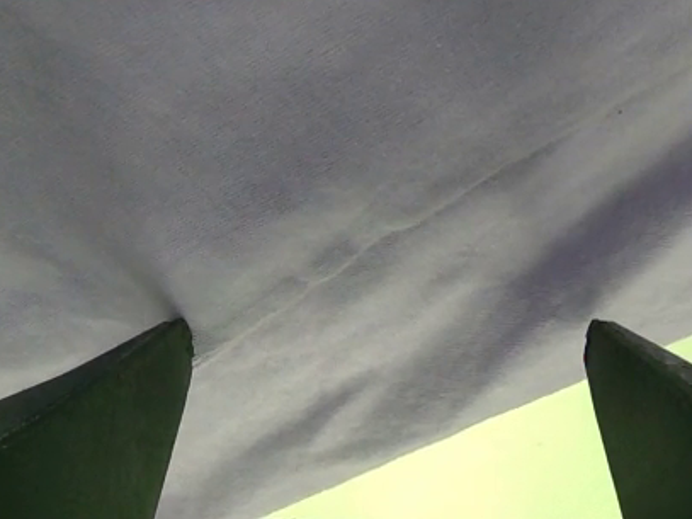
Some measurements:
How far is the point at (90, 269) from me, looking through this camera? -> 13.8 cm
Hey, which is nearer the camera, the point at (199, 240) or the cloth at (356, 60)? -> the cloth at (356, 60)
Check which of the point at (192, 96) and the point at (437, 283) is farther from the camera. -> the point at (437, 283)
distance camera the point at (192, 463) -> 19.4 cm
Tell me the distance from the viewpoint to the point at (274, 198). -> 13.0 cm
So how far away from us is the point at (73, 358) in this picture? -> 15.5 cm
